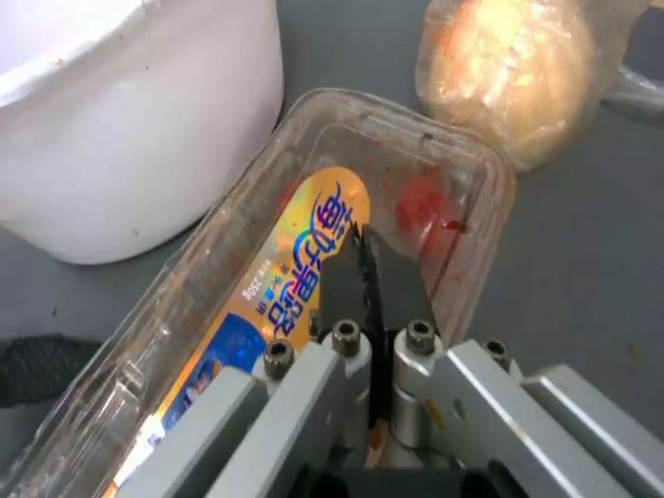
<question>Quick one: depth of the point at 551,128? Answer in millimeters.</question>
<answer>roughly 153 mm</answer>
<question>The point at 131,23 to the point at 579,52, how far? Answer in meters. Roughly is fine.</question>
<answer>roughly 0.19 m</answer>
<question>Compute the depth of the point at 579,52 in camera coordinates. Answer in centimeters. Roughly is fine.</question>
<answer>roughly 15 cm</answer>
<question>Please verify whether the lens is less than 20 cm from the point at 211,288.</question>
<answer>yes</answer>
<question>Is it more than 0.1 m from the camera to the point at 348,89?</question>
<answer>yes</answer>
